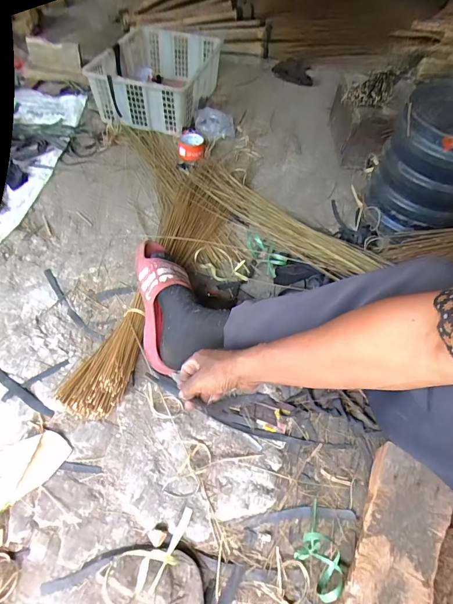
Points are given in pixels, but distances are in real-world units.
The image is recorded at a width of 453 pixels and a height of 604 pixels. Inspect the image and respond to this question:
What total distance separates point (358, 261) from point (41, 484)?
0.699 meters

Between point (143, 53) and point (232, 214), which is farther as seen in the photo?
point (143, 53)

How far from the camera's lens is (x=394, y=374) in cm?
36.7

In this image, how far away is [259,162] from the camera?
41.22 inches

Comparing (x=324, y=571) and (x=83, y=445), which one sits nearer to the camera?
(x=324, y=571)

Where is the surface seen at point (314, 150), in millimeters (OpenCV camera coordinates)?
(273, -471, 1114)

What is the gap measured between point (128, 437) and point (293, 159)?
900 millimetres

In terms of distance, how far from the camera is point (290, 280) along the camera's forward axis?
801mm

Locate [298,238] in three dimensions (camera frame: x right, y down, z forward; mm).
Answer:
(166, -147, 829)

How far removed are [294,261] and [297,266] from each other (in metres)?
0.020

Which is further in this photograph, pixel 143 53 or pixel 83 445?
pixel 143 53

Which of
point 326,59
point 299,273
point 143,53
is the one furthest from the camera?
point 326,59

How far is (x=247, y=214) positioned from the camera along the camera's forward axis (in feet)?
2.964

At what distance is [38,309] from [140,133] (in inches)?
25.52

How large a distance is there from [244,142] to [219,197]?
10.42 inches

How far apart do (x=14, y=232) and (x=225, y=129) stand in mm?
658

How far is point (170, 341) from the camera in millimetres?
630

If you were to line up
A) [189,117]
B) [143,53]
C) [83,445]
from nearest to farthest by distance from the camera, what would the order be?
[83,445] → [189,117] → [143,53]

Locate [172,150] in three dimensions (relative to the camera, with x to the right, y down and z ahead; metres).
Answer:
(-0.156, -0.439, 1.043)

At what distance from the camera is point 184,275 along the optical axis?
717 mm

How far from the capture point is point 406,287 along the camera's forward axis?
458 mm

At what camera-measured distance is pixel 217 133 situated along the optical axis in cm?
108.7

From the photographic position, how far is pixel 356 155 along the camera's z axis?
105.2 cm
